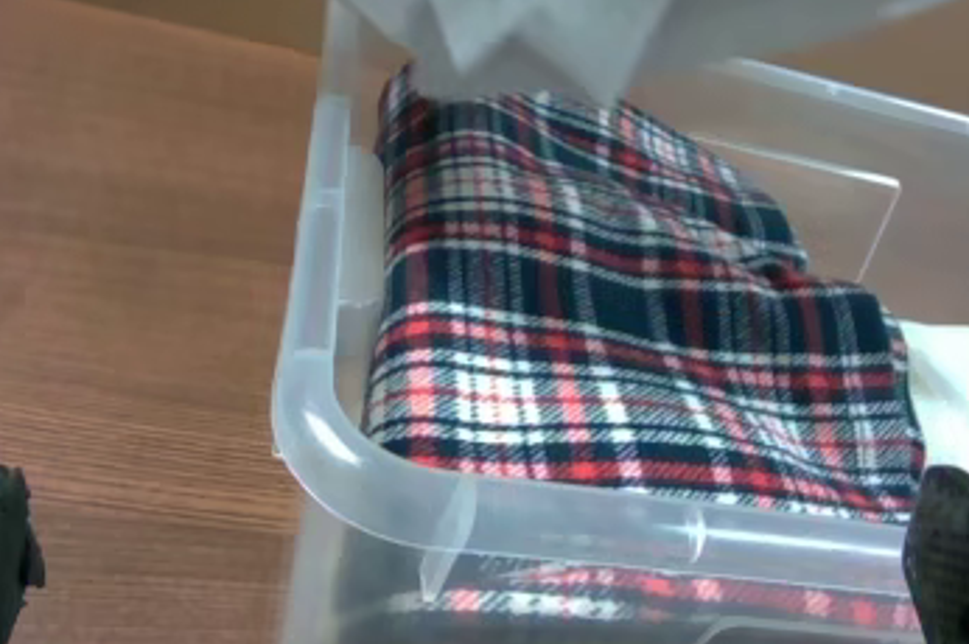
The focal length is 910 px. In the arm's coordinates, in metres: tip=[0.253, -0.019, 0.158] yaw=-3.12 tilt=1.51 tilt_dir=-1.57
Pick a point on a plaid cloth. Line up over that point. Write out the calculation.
Plaid cloth: at (620, 351)
Going straight down, the gripper lands: below the image
Offset right in the image ≈ 0.062 m
Offset up in the image ≈ 0.128 m
Image right, in the arm's axes = (cos(yaw), sin(yaw)) = (cos(-3.12), sin(-3.12)) = (-1.000, -0.022)
Image up, in the arm's axes = (-sin(yaw), cos(yaw)) = (0.022, -1.000)
Move = offset right × image right + offset up × image up = 0.062 × (-1.000, -0.022) + 0.128 × (0.022, -1.000) = (-0.059, -0.129) m
Goal = tip + move = (0.253, -0.019) + (-0.059, -0.129) = (0.194, -0.148) m
Distance to move = √((-0.059)² + (-0.129)²) = 0.142 m
Lined up already (within 0.02 m)? 0.142 ≥ 0.02, so no
